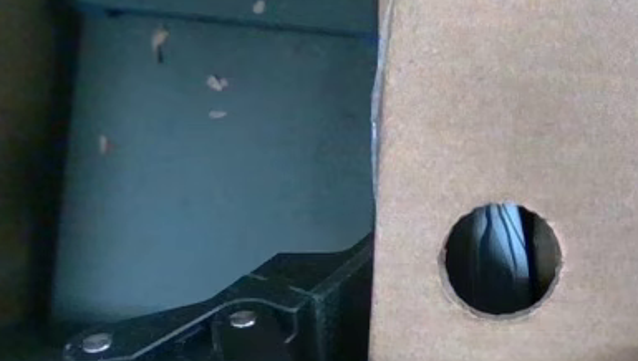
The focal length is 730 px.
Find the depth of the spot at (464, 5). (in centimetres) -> Looks like 11.4 centimetres.
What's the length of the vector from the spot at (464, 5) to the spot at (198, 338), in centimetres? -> Just about 6.7 centimetres.
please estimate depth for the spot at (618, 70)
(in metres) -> Around 0.110 metres.
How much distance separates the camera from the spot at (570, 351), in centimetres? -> It's 11.2 centimetres away.
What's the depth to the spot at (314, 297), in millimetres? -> Around 118 millimetres.
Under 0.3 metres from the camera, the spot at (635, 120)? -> Yes.
